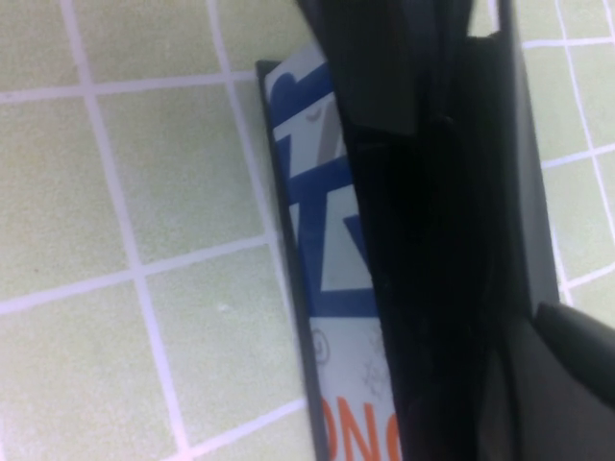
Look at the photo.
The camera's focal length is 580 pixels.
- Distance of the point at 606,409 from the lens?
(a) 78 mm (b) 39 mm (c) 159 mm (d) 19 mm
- (a)
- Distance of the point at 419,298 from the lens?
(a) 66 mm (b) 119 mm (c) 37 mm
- (b)
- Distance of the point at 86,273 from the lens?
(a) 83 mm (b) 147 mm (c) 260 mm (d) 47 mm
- (b)
